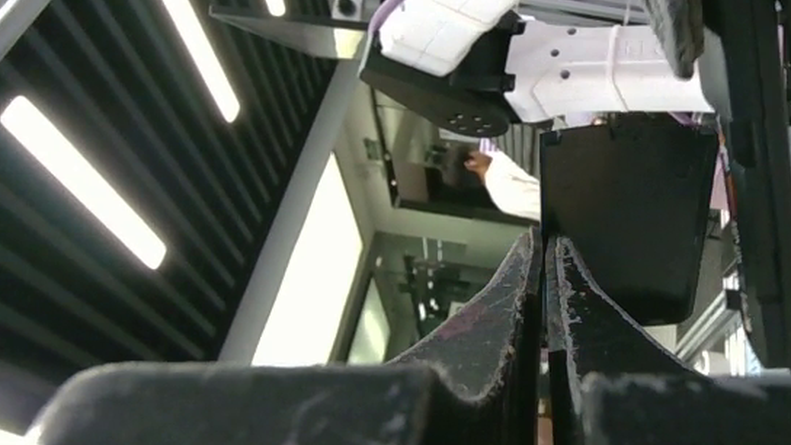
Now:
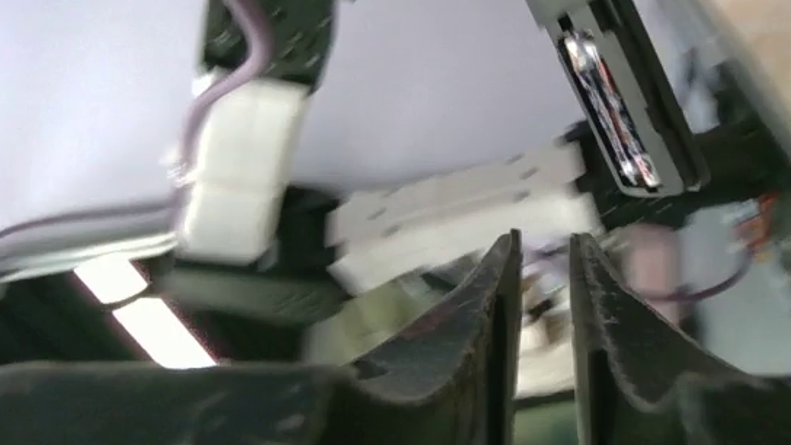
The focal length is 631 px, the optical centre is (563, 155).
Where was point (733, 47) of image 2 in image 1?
out of view
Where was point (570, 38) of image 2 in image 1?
moved
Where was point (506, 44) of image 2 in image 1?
out of view
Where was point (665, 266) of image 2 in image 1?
hidden
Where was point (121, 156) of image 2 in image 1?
out of view
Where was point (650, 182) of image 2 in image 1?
moved
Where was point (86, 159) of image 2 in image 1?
out of view
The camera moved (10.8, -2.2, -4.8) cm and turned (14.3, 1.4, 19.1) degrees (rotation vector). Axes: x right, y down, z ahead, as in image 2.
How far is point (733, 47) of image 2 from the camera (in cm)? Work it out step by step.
In image 1: out of view, so can't triangulate
Depth by eye ~ 53.6 cm
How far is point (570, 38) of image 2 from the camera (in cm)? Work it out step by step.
In image 1: it moved, so can't triangulate
Depth by eye ~ 16.6 cm
